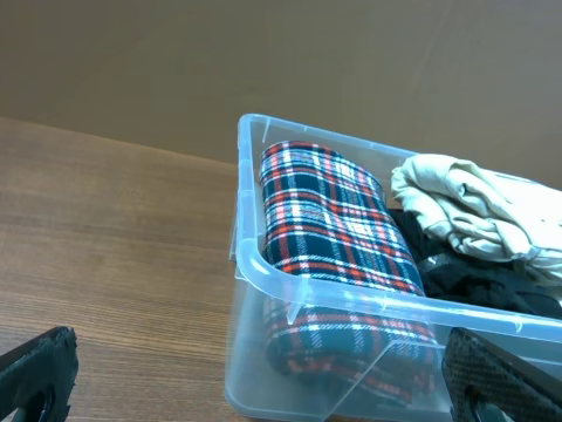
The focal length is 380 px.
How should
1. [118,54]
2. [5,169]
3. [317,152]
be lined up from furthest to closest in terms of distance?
[118,54] > [5,169] > [317,152]

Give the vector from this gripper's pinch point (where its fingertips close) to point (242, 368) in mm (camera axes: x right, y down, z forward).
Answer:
(-19, 65, 143)

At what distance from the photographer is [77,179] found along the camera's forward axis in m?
0.457

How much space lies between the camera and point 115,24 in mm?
504

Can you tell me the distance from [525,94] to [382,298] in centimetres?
57.8

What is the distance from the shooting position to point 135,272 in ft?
1.150

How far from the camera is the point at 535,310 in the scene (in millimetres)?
304

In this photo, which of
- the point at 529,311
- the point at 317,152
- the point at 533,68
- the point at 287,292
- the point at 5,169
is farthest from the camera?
the point at 533,68

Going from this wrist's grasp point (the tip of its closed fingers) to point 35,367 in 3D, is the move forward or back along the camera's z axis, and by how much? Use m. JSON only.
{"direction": "back", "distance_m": 0.019}

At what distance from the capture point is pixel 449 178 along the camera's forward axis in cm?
34.0

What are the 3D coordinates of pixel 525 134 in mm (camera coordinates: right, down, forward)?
(406, -128, 648)

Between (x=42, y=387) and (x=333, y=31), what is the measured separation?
1.820ft

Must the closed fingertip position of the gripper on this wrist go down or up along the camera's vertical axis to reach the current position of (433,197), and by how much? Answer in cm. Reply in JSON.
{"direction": "up", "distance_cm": 4.6}

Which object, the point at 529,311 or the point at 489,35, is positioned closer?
the point at 529,311

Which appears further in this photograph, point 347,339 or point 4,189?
point 4,189

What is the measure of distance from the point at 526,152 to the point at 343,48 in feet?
1.232

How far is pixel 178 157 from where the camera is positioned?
588 mm

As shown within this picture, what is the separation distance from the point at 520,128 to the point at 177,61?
0.558m

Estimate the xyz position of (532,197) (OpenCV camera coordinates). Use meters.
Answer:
(0.238, -0.013, 0.370)

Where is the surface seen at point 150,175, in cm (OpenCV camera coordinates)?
(-18.0, -4.9, 51.6)

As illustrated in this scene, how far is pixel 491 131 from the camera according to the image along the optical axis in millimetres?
639

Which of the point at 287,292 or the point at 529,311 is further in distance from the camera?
the point at 529,311

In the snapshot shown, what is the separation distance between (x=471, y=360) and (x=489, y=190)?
289mm

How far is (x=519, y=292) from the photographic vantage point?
314 mm

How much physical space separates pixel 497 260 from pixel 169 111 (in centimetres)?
47.2

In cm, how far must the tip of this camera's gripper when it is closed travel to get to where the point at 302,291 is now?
8.8

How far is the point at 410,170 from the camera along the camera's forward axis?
38.6 cm
